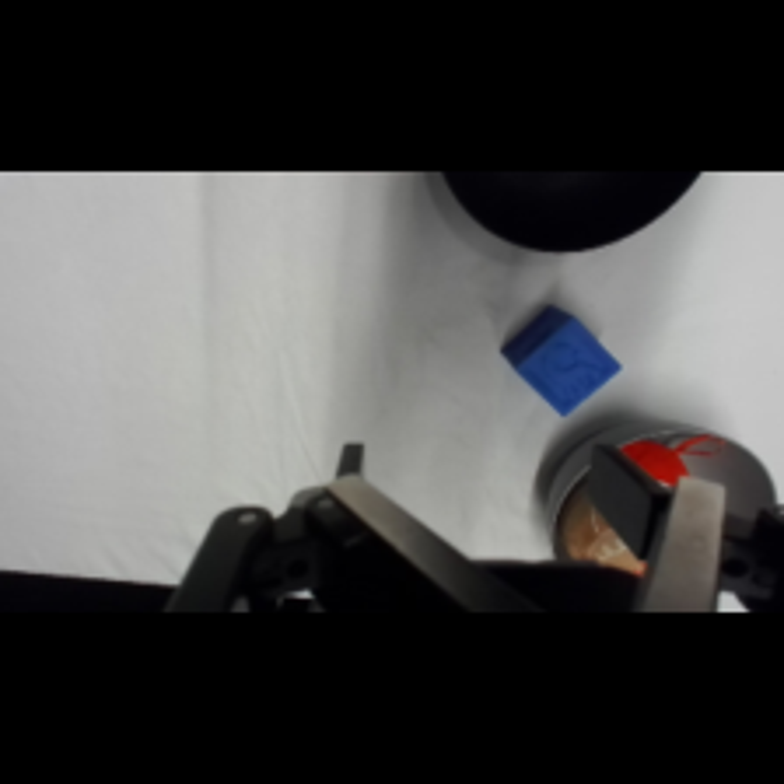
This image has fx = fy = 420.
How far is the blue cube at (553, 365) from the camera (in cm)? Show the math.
Physical size ≈ 5.1 cm
Opposite edges: (533, 386), (585, 334)
Apparent size = √((585 − 533)² + (386 − 334)²) = 74 px
Depth = focal length × physical size / apparent size = 420 × 5.1 / 74 = 28.9 cm
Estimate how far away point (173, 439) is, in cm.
39.1
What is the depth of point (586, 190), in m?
0.302
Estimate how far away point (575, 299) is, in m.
0.340
